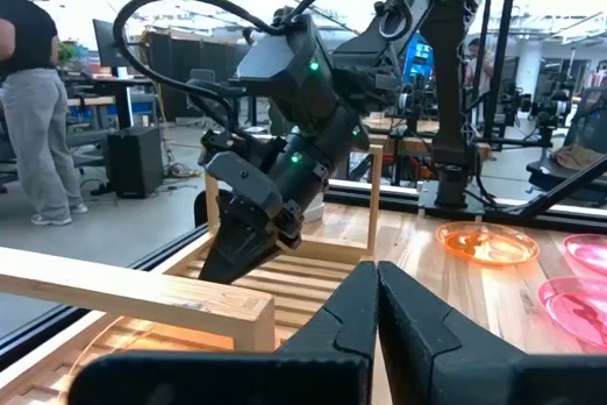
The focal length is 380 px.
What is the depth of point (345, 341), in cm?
6.1
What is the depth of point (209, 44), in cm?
518.5
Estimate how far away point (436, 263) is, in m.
0.558
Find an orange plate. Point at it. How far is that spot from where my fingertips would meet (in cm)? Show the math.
Where the fingertips would meet: pixel (380, 278), depth ≈ 11.0 cm
Orange plate: pixel (491, 244), depth ≈ 62.5 cm
Forward = object depth − fingertip depth = 62.5 − 11.0 = 51.5 cm
Right of the fingertips ≈ 23.2 cm
Down from the fingertips ≈ 3.5 cm
Distance = √(forward² + right² + down²) = √(51.5² + 23.2² + 3.5²) = 56.6 cm
